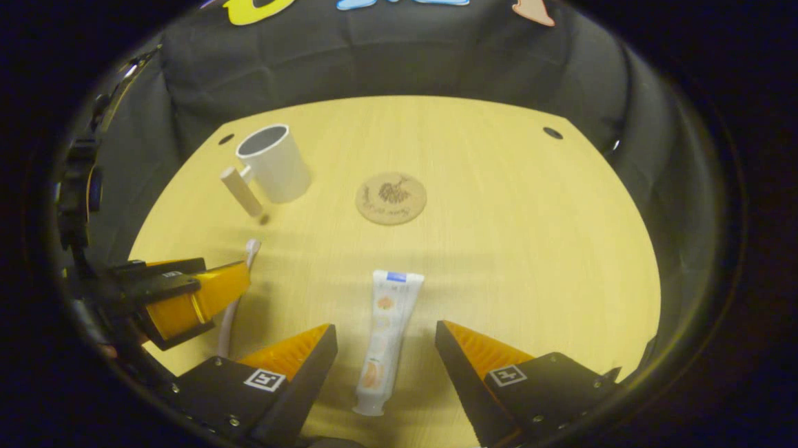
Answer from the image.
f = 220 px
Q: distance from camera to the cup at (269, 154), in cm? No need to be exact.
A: 22 centimetres
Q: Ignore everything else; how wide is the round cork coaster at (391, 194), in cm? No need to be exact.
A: 9 centimetres
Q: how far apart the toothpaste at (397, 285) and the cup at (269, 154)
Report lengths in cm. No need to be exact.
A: 22 centimetres
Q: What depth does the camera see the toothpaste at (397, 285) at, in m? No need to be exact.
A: 0.21 metres
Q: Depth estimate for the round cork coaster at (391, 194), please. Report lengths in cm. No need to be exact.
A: 30 centimetres
